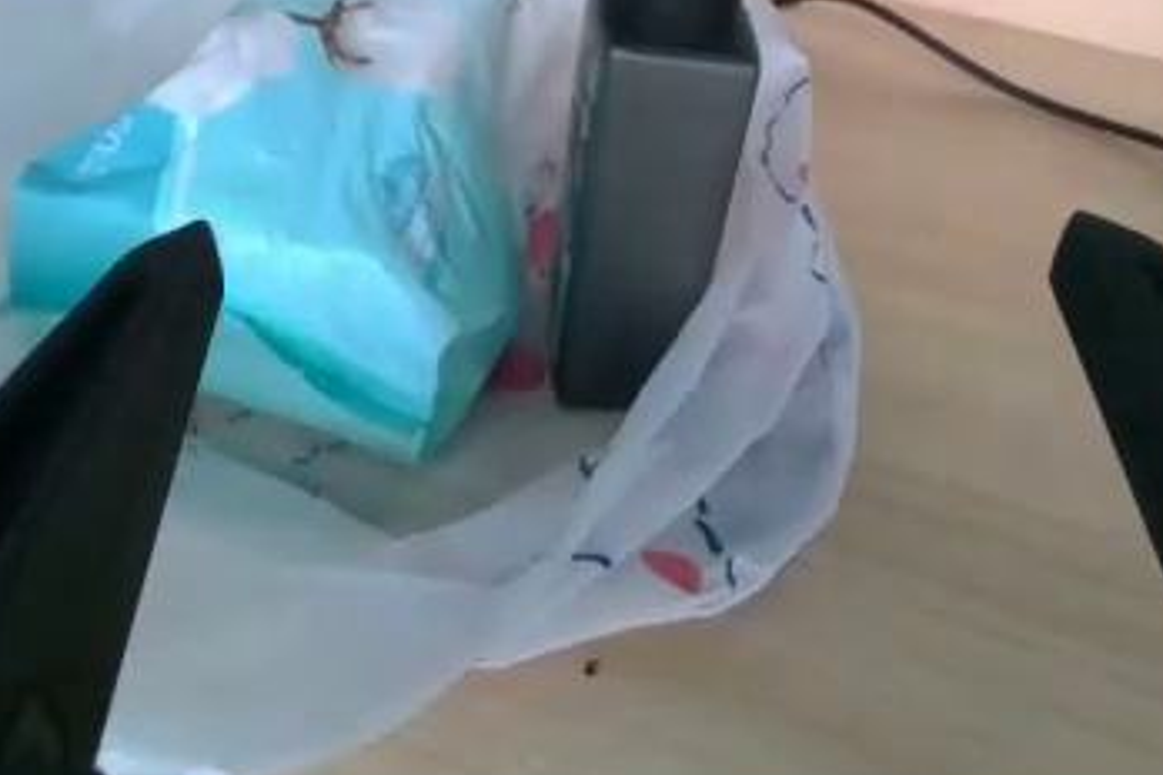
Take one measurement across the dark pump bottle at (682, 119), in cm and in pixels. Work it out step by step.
Actual size ≈ 3.6 cm
Edge pixels: (577, 105), (746, 129)
Size in the image = √((746 - 577)² + (129 - 105)²) = 171 px
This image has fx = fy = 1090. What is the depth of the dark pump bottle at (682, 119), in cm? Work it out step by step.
Distance from the camera = focal length × actual size / size in the image = 1090 × 3.6 / 171 = 22.9 cm
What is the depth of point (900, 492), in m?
0.280
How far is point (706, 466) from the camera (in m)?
0.231
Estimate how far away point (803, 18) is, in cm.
52.7
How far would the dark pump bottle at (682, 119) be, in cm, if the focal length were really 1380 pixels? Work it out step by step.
Distance from the camera = focal length × actual size / size in the image = 1380 × 3.6 / 171 = 29.1 cm
